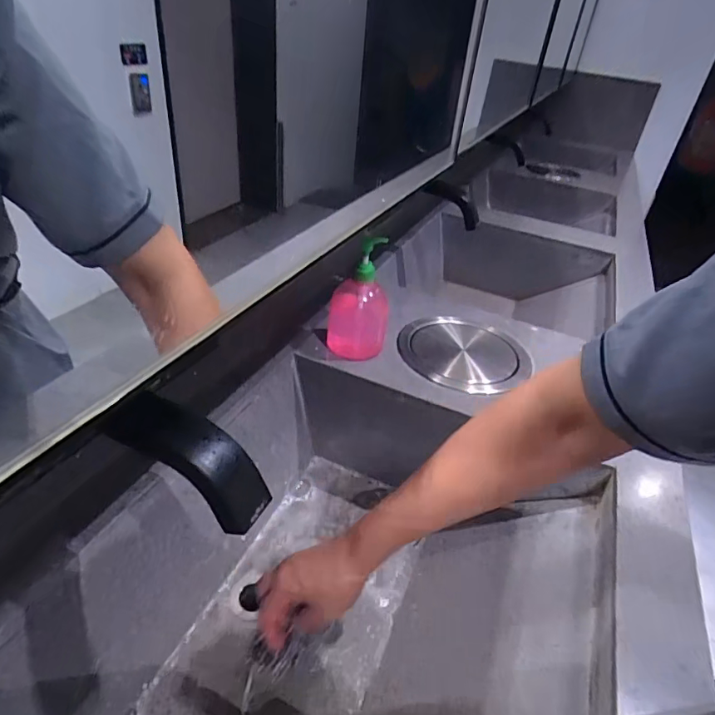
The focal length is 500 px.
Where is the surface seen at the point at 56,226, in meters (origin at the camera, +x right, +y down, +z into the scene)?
(-0.270, -0.118, 0.448)

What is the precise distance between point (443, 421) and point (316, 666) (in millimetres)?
326

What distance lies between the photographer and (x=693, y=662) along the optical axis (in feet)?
1.374

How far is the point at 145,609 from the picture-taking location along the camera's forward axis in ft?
1.679

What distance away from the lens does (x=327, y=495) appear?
0.758 m

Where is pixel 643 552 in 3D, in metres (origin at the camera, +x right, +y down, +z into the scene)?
(0.292, 0.199, 0.509)

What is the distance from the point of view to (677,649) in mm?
424

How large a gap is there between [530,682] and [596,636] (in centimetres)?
7.7

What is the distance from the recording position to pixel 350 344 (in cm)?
74.2

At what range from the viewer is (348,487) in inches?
30.46

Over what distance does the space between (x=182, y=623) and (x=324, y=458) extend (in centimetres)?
31.5

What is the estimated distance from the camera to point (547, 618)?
520mm

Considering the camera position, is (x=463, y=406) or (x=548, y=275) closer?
(x=463, y=406)

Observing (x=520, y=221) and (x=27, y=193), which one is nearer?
(x=27, y=193)

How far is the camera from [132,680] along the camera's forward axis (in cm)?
50.5

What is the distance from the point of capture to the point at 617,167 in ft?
6.691

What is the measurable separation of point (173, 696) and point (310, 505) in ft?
0.932

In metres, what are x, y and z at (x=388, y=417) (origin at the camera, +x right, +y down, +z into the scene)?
(0.045, 0.086, 0.714)

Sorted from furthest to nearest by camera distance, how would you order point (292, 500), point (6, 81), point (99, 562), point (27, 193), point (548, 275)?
point (548, 275), point (292, 500), point (99, 562), point (27, 193), point (6, 81)

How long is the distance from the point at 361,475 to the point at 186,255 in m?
0.450

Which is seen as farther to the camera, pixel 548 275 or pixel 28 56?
pixel 548 275

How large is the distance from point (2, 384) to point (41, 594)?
31.3cm

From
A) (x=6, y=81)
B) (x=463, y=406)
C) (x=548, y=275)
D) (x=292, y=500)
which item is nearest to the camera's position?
(x=6, y=81)
